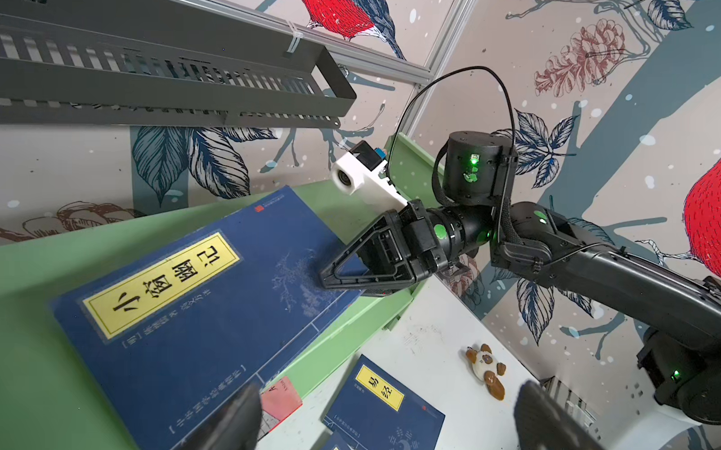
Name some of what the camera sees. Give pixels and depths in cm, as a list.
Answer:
- small toy [486,369]: 66.8 cm
- navy book [200,314]: 23.8 cm

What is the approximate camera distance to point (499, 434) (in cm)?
59.5

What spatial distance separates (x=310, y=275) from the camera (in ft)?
0.905

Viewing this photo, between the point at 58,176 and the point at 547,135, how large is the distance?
878mm

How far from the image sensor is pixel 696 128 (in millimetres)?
489

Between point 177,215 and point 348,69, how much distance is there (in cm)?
48.3

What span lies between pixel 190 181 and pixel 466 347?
0.691m

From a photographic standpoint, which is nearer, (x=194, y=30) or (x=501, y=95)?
(x=194, y=30)

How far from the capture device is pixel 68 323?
0.215 meters

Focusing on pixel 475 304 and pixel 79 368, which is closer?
pixel 79 368

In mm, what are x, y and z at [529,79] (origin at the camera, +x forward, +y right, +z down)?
(660, 388, -311)

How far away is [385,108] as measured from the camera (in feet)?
2.717

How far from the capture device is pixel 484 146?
27.7 cm

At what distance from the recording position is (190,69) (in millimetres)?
407

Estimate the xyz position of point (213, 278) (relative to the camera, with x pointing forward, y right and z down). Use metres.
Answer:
(0.255, -0.116, 0.040)

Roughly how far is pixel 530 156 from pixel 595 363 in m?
0.497

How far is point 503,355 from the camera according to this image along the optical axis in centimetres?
75.8

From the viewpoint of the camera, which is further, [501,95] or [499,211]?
[501,95]
